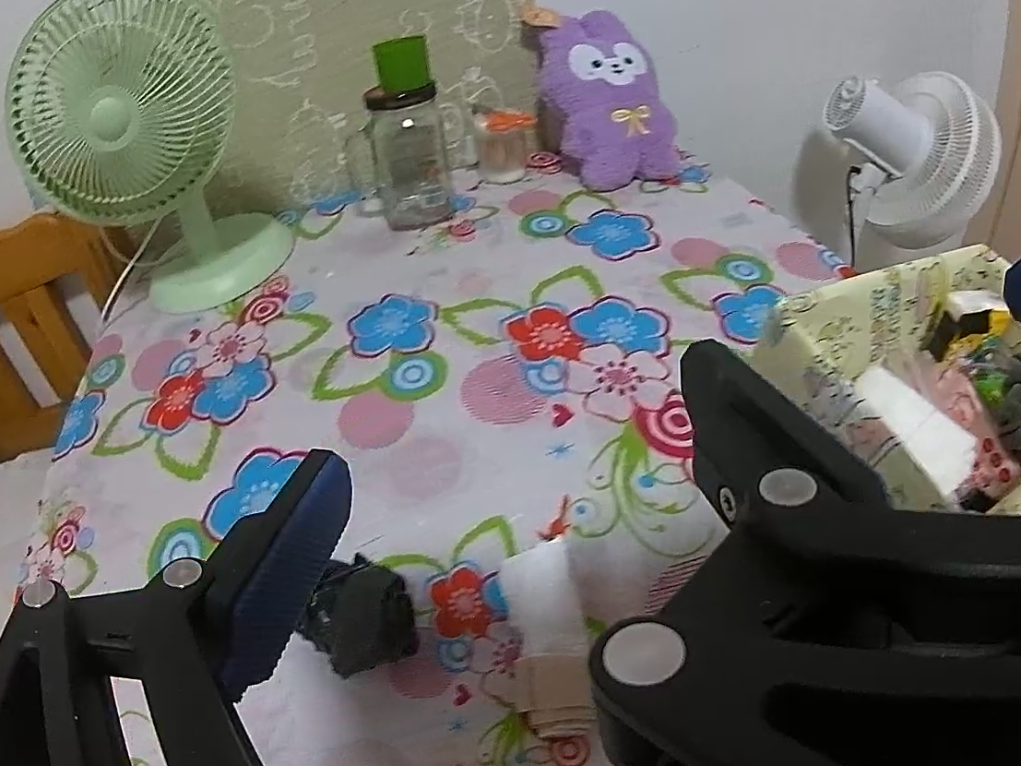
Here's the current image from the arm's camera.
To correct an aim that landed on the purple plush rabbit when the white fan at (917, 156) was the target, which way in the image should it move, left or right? right
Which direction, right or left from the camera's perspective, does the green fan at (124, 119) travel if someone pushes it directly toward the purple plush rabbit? right
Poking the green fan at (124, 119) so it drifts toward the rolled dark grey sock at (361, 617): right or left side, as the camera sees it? left
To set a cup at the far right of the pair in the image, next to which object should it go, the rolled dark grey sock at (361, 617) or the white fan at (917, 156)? the white fan
